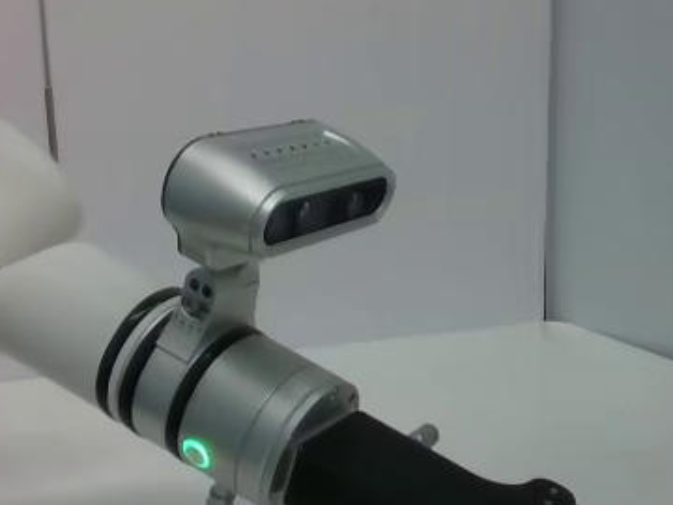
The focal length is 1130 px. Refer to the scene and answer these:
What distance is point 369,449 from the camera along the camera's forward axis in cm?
39.9

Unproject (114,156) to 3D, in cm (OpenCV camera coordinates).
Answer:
(-15.4, -6.7, 81.9)

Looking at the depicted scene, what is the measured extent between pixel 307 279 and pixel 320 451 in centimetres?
49.1

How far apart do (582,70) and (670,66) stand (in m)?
0.104

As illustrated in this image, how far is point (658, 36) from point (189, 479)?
18.41 inches

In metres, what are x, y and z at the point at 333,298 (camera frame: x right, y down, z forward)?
(-0.002, 0.036, 0.901)

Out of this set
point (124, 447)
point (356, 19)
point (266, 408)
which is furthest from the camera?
point (356, 19)

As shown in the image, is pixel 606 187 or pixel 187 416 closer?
pixel 187 416

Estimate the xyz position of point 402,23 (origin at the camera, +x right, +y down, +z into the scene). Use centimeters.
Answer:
(5.1, -17.5, 87.9)

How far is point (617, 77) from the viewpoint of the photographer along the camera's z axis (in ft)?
2.846

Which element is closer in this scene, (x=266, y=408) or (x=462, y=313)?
(x=266, y=408)

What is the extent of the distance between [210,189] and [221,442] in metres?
0.091

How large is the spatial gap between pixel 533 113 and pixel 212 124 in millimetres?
272

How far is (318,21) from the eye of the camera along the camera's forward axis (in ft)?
2.803

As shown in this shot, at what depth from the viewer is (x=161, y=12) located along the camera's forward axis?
2.663 ft

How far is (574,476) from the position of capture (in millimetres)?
603

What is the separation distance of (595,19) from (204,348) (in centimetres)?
56.9

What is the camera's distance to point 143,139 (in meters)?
0.823

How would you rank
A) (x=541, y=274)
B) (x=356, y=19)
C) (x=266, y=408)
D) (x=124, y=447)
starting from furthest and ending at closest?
(x=541, y=274) → (x=356, y=19) → (x=124, y=447) → (x=266, y=408)

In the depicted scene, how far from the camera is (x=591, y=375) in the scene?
2.649ft

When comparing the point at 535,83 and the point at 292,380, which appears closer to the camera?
the point at 292,380

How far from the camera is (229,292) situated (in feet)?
1.375

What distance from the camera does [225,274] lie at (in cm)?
41.5
